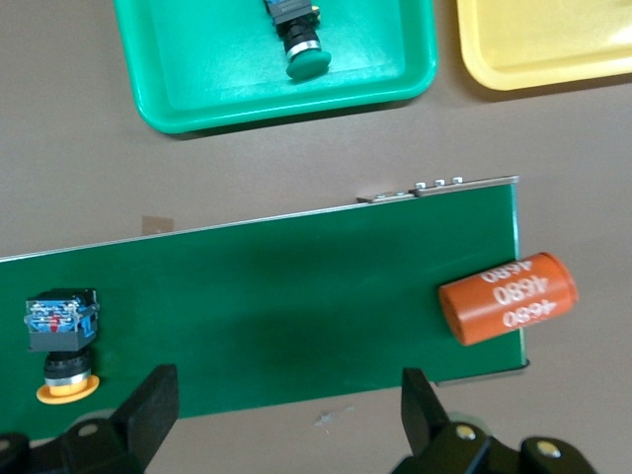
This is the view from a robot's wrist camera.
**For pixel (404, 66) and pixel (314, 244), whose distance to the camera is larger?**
pixel (404, 66)

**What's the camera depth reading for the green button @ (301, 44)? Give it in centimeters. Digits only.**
30.4

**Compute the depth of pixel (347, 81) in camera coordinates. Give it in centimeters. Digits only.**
33.6

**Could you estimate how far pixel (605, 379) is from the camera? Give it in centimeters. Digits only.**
38.9

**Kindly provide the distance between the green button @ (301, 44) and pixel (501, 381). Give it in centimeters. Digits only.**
37.1

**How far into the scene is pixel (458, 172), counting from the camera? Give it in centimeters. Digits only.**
35.2

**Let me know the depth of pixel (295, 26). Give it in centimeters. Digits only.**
29.9

